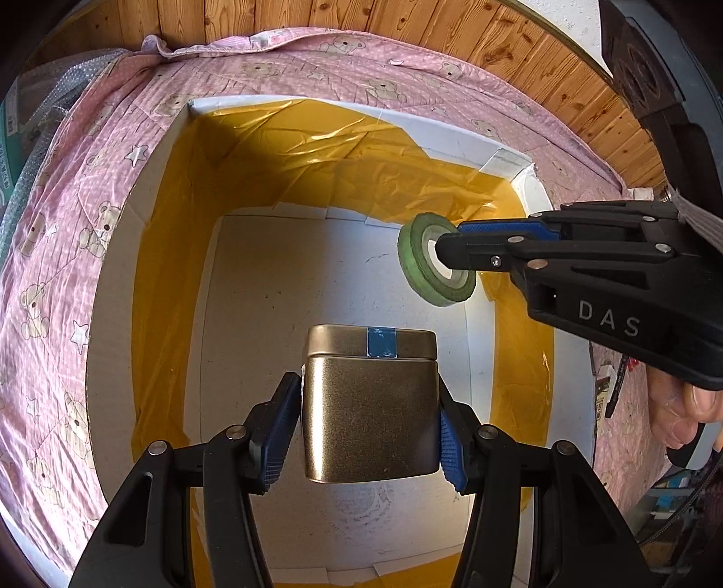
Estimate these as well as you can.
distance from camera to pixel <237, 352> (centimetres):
19
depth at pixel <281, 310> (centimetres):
20
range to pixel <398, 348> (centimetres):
9
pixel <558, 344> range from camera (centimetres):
13
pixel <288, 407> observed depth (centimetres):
9
